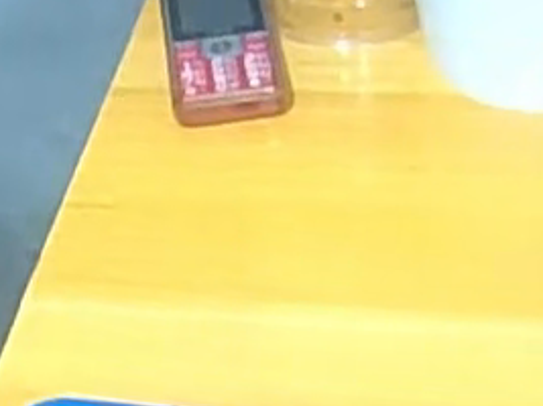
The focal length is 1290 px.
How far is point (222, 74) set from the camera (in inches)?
25.34

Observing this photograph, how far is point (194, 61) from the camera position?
65.4 centimetres

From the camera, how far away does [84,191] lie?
61.3 centimetres

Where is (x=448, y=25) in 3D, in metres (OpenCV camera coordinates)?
(0.086, -0.087, 0.634)

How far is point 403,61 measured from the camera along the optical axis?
72.0cm

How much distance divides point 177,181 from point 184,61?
65 mm

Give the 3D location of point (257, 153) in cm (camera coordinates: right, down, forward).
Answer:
(-0.7, -2.5, 66.1)

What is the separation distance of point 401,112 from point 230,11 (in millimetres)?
109

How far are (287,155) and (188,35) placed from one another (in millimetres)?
82

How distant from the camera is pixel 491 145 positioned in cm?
70.1

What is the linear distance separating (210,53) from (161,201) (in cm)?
8.3

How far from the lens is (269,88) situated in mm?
637

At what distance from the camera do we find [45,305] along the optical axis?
0.562 m

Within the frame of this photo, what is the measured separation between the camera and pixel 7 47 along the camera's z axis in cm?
84.5

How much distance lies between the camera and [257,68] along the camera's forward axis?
2.125 feet

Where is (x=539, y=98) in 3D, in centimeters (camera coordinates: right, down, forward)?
(13.1, -5.1, 63.7)
